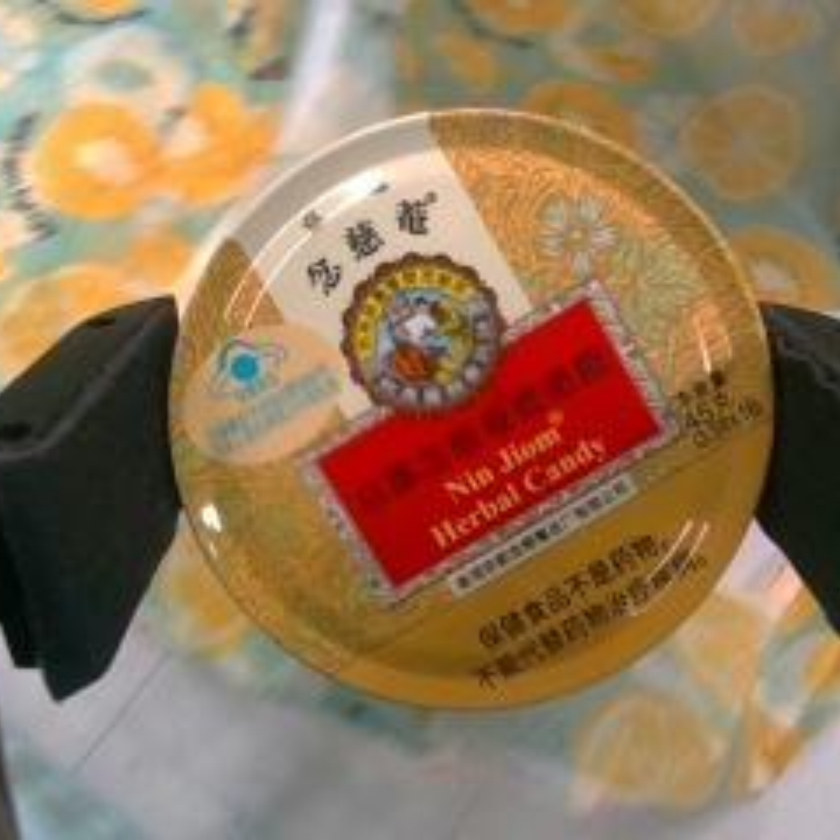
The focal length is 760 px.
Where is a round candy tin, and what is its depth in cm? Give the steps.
Location: (467, 407)
Edges: (173, 409), (771, 409)
Apparent span = 771 − 173 = 598 px
True span ≈ 6.3 cm
Distance = focal length × true span / apparent span = 760 × 6.3 / 598 = 8.0 cm
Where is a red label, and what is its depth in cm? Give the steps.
Location: (439, 481)
Edges: (358, 525), (622, 366)
Apparent span = √((622 − 358)² + (525 − 366)²) = 308 px
True span ≈ 3.2 cm
Distance = focal length × true span / apparent span = 760 × 3.2 / 308 = 7.9 cm
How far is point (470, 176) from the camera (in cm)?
7.9
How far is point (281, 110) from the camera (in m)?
0.281
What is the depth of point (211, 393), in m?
0.078
